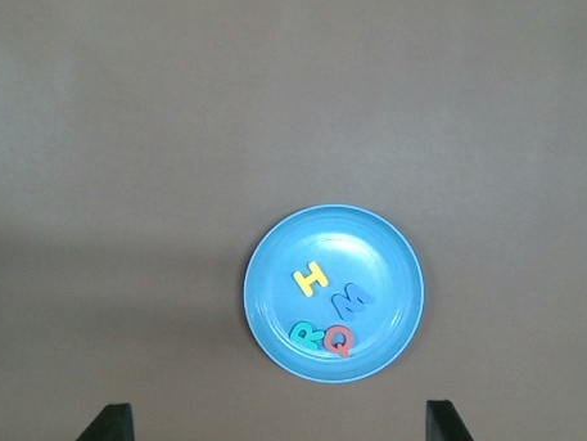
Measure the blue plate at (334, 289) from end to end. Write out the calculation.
Physical size ≈ 19.7 cm
Endpoints: (244, 293), (423, 293)
Size in pixels = 423 − 244 = 179 px
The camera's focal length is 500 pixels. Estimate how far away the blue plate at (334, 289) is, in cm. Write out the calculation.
Distance = focal length × physical size ÷ size in pixels = 500 × 19.7 ÷ 179 = 55.0 cm
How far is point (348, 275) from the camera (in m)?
0.56
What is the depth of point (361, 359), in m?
0.56
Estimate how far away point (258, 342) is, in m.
0.55
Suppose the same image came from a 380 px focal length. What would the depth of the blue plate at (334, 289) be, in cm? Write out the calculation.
Distance = focal length × physical size ÷ size in pixels = 380 × 19.7 ÷ 179 = 41.8 cm
